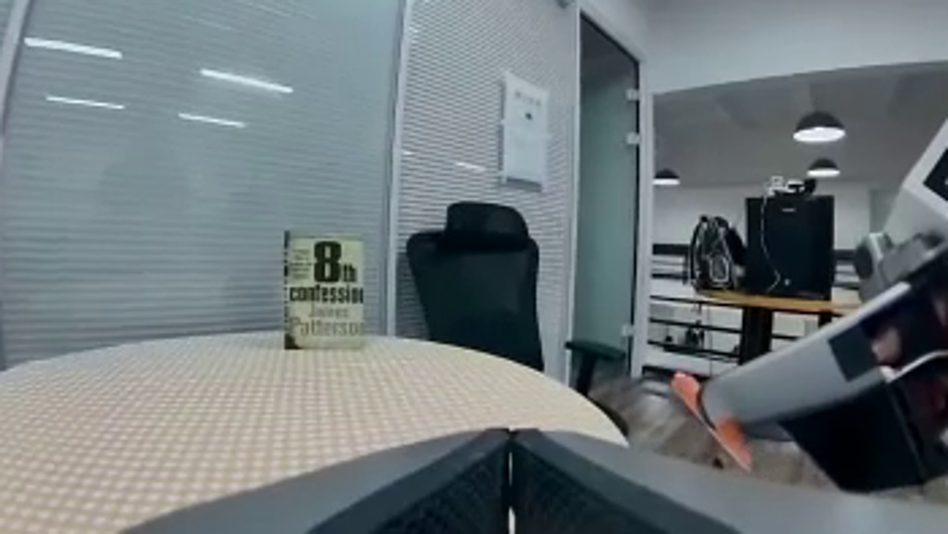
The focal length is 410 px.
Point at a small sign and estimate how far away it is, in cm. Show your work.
Location: (323, 294)
Endpoints: (285, 290), (364, 290)
Size in pixels = 364 - 285 = 79 px
True size ≈ 16.7 cm
Distance = focal length · true size / size in pixels = 410 · 16.7 / 79 = 86.7 cm
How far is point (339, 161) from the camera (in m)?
1.170
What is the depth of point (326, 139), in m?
1.136
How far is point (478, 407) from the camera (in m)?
0.574
